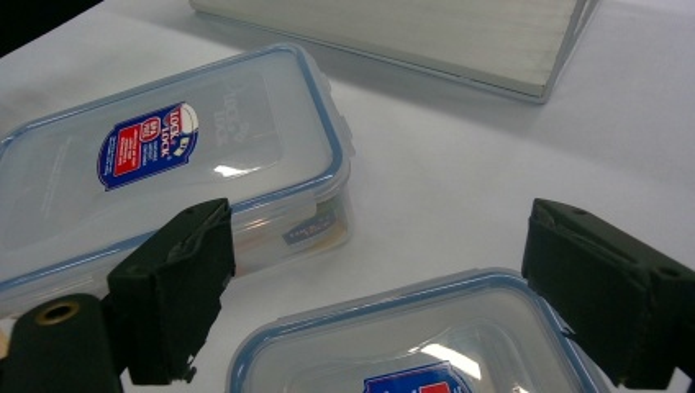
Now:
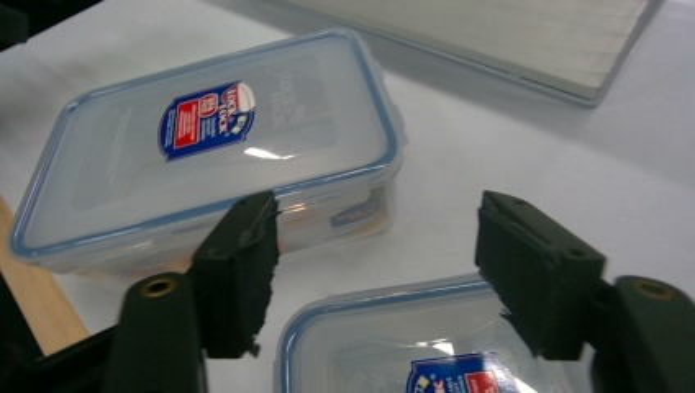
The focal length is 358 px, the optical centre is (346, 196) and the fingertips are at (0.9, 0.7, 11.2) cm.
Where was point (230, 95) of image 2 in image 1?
[173, 118]
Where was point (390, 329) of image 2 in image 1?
[345, 347]
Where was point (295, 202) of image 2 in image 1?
[242, 221]
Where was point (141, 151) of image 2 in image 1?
[80, 182]
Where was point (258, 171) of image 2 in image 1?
[202, 192]
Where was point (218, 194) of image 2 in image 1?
[163, 218]
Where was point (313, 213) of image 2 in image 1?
[263, 232]
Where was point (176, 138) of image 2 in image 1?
[116, 165]
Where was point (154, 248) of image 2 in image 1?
[94, 282]
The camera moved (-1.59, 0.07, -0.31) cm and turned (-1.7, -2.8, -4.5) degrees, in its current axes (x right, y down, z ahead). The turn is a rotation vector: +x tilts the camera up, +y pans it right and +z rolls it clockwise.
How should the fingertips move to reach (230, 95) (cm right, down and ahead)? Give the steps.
Same point in image 1: (173, 118)
Lens distortion: small
Corrected for the turn = (173, 118) rotated by (1.7, 2.8, 4.5) degrees = (200, 96)
Shift in x = 200 - 230 = -30 px
Pixels from centre = 200 - 346 = -146 px
Depth = (focal length × move right - pixels from centre × move ahead) / shift = (358 × (-1.59) - (-146) × (-0.31)) / (-30) = (-569.22 - 45.26) / (-30) = -614.48 / (-30) = 20.5 cm
Right of the camera = (x - centre x) × depth / focal length = (230 - 346) × 20.5 / 358 = -6.6 cm
Down from the camera = (y - centre y) × depth / focal length = (95 - 196) × 20.5 / 358 = -5.8 cm
From the fingertips = (right, down, depth) - fingertips = (-6.6, -5.8, 20.5) - (0.9, 0.7, 11.2) = (-7.5, -6.5, 9.3) cm
Between the fingers? no
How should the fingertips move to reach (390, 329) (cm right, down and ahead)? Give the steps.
Same point in image 1: (345, 347)
Lens distortion: small
Corrected for the turn = (345, 347) rotated by (1.7, 2.8, 4.5) degrees = (351, 335)
Shift in x = 351 - 390 = -39 px
Pixels from centre = 351 - 346 = 5 px
Depth = (focal length × move right - pixels from centre × move ahead) / shift = (358 × (-1.59) - 5 × (-0.31)) / (-39) = (-569.22 - (-1.55)) / (-39) = -567.67 / (-39) = 14.6 cm
Right of the camera = (x - centre x) × depth / focal length = (390 - 346) × 14.6 / 358 = 1.8 cm
Down from the camera = (y - centre y) × depth / focal length = (329 - 196) × 14.6 / 358 = 5.4 cm
From the fingertips = (right, down, depth) - fingertips = (1.8, 5.4, 14.6) - (0.9, 0.7, 11.2) = (0.9, 4.7, 3.4) cm
Between the fingers? no
